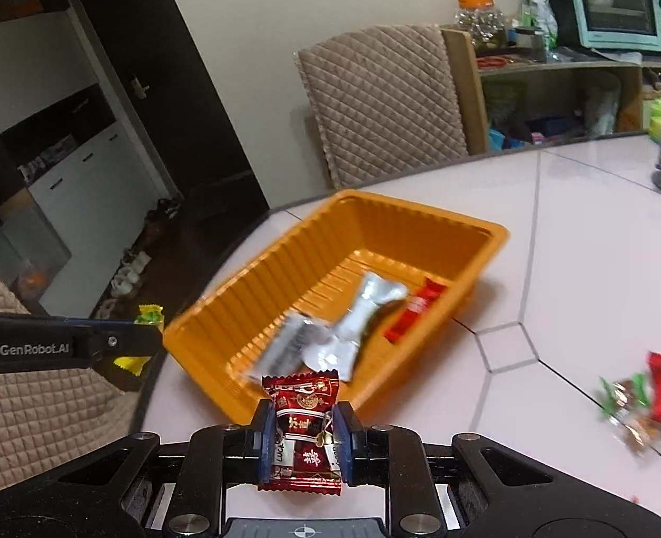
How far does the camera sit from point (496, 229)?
12.91 inches

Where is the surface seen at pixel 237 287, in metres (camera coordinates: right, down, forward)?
(-0.093, 0.018, 0.388)

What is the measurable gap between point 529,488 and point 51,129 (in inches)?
108.26

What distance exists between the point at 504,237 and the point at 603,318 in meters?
0.122

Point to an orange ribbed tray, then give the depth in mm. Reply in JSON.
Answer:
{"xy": [221, 294], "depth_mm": 378}

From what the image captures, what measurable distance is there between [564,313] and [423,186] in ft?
1.002

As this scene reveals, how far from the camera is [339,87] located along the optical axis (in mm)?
1053

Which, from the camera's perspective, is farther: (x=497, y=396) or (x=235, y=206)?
(x=235, y=206)

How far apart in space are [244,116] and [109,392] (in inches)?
39.81

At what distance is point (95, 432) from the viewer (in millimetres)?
790

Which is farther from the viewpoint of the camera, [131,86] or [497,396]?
[131,86]

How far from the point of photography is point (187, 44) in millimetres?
2342

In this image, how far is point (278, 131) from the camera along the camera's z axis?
136.4 cm

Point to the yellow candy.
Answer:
(150, 315)

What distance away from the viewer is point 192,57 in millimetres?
2406

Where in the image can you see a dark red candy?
[303,426]

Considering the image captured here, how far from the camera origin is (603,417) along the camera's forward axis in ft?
0.749

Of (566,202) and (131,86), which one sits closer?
(566,202)

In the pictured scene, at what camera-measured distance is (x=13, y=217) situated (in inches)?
63.93

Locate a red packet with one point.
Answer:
(413, 310)

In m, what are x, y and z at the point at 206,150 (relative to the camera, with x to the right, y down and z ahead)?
(-0.933, -0.935, 2.843)

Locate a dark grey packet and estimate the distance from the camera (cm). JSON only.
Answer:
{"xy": [287, 344], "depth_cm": 35.1}

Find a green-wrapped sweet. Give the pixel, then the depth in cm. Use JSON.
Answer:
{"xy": [624, 405], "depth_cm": 21.6}
